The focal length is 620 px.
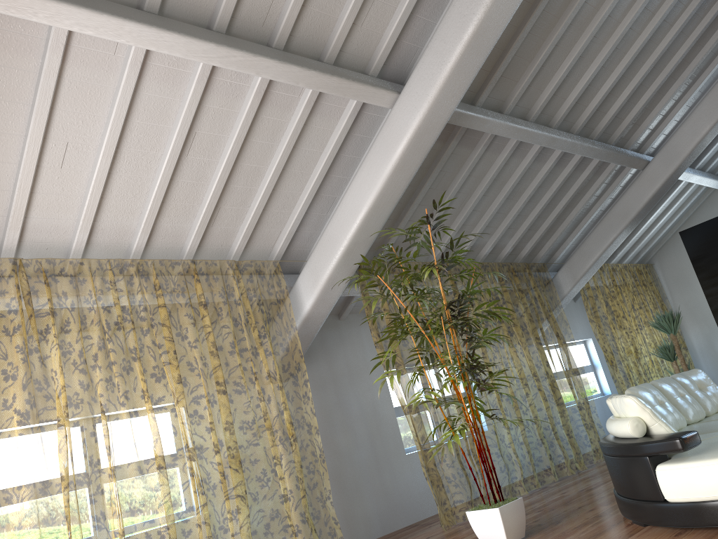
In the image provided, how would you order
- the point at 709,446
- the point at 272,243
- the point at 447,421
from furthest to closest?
the point at 272,243, the point at 447,421, the point at 709,446

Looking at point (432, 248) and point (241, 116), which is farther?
point (432, 248)

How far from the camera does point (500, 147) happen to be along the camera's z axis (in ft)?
20.4

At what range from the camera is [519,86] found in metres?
5.62

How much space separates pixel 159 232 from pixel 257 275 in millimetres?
5859

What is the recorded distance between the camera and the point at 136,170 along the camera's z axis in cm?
421

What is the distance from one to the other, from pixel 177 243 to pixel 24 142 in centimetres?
144

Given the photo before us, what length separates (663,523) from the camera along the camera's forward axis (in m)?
3.57

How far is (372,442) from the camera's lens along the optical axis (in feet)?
21.3

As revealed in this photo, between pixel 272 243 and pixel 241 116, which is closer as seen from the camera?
pixel 241 116

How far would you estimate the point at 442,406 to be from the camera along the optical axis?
9.67 m

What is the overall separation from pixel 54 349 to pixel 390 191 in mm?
7982

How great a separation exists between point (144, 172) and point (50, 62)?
1.02 meters

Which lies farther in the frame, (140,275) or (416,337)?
(140,275)

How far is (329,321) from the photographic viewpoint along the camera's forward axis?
6.72 metres

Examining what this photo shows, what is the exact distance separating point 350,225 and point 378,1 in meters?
1.65

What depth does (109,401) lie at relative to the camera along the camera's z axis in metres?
9.85

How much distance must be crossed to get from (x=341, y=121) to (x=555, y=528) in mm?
3384

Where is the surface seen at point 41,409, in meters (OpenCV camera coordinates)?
(-5.32, 2.34, 10.41)

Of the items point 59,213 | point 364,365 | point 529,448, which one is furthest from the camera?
point 529,448

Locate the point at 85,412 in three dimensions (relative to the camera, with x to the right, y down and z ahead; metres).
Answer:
(-4.53, 2.36, 10.29)

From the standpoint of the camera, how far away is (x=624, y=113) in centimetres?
697

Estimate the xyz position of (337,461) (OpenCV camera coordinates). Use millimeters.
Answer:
(-211, 1889, 6126)
